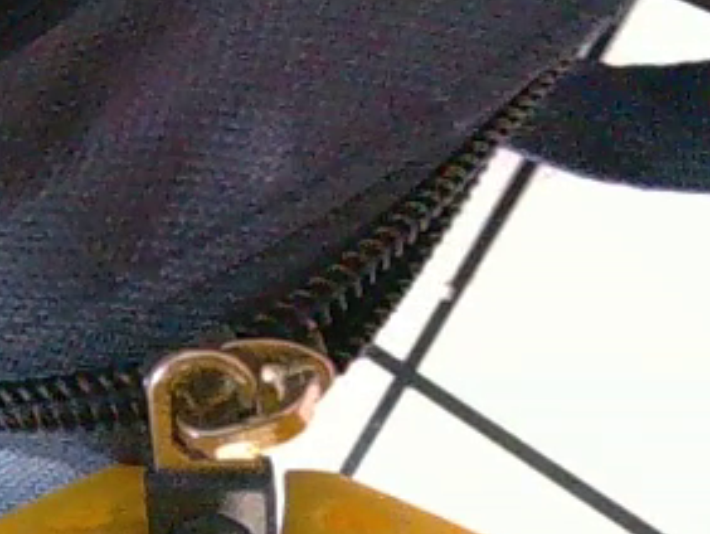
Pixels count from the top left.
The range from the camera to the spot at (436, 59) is 8.5 cm.
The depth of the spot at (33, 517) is 8.0 cm.
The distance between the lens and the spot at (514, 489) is 22.6 cm.
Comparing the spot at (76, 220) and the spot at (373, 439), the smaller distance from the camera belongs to the spot at (76, 220).
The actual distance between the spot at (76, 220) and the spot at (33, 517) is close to 2.5 cm.
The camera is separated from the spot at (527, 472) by 22.5 cm.
